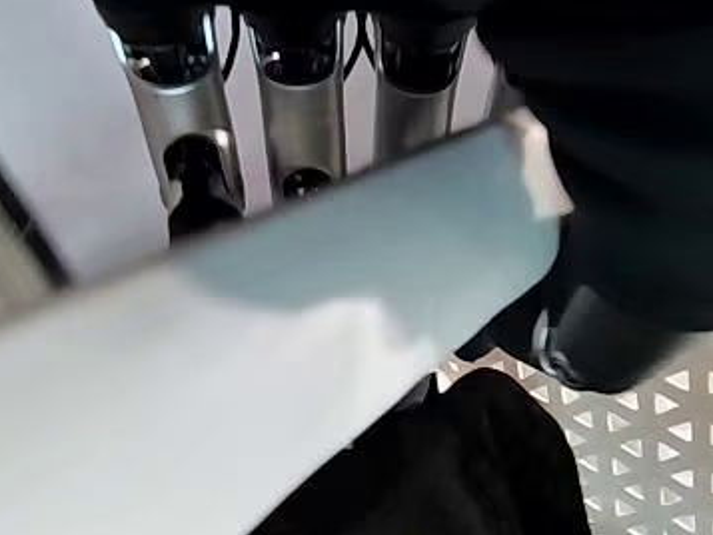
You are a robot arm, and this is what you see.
[request] I'd like to know the distance between the surface at <290, 420> and the surface at <160, 532>. Answer in m. A rough figure will do. Tell me briefly.
[reply] roughly 0.02 metres
[request] I'd like to know the distance between the surface at <660, 464> and the surface at <578, 372>. Answer in m. A rough figure will do. Tell me briefly.
[reply] roughly 0.15 metres
[request] I'd like to know the distance between the surface at <186, 112> and the surface at <386, 348>. Answer in m. A rough figure will do. Tell me briefly.
[reply] roughly 0.07 metres
[request] Are the camera and the surface at <386, 348> less than 0.2 metres apart?
[reply] yes
[request] Is the camera more than 0.09 metres away from the surface at <186, 112>?
[reply] yes
[request] Depth of the surface at <578, 372> from the viewer? Answer in m. A rough figure will do. Tell me briefly.
[reply] Around 0.11 metres.
[request] I need to know if the surface at <160, 532> is closer than 0.029 metres to the camera.
[reply] no
[request] I want to know how far the surface at <256, 444> is from the camera. Answer in m. A rough figure will do. Tell me briefly.
[reply] Close to 0.07 metres.
